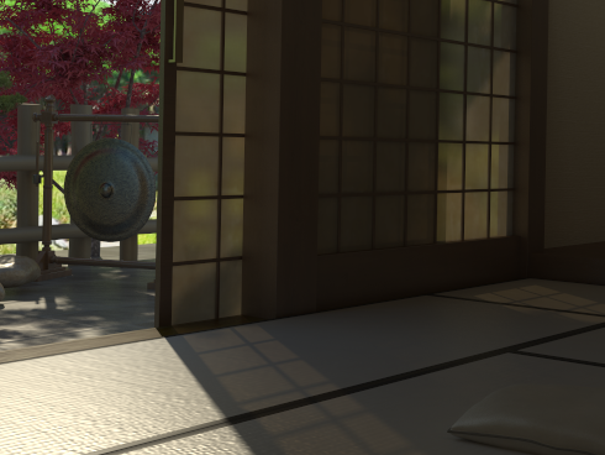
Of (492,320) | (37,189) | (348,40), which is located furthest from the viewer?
(37,189)

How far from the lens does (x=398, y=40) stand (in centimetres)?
507

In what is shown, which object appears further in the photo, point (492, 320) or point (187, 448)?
point (492, 320)

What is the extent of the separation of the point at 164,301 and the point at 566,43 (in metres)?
3.26

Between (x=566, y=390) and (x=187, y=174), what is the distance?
1936mm

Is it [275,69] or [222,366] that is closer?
[222,366]

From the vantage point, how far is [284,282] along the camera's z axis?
442cm

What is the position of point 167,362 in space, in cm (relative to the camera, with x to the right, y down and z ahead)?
(-42, 42, 345)

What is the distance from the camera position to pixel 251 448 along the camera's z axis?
251 centimetres

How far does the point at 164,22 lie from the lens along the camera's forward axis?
409 cm

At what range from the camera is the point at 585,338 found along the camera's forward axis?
4.04 metres

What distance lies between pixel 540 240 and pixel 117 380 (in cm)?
341

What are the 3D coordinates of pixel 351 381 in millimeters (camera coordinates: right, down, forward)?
(142, 445, 3228)

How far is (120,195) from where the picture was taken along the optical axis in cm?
618

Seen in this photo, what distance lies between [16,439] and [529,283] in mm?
3608

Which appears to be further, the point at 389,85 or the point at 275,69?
the point at 389,85

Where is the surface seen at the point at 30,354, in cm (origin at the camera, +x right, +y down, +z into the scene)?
(-88, 41, 360)

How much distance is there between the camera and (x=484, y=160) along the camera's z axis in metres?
5.72

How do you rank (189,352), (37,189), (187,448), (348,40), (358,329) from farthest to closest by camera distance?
(37,189) → (348,40) → (358,329) → (189,352) → (187,448)

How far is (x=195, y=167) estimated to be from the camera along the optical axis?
4278 mm

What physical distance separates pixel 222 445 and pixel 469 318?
2123 mm

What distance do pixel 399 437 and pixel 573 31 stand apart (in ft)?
14.2

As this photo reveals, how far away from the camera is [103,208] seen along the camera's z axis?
623 centimetres
